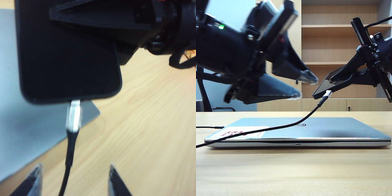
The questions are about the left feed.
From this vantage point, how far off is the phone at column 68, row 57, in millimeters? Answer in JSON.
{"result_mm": 145}
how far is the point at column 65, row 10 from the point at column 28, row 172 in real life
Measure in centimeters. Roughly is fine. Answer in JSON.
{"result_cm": 16}
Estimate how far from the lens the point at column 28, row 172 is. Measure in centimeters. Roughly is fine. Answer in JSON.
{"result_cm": 19}
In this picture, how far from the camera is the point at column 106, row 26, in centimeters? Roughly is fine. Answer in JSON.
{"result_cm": 14}
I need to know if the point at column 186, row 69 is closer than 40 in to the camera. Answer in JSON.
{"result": true}
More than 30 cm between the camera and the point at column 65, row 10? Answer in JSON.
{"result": false}
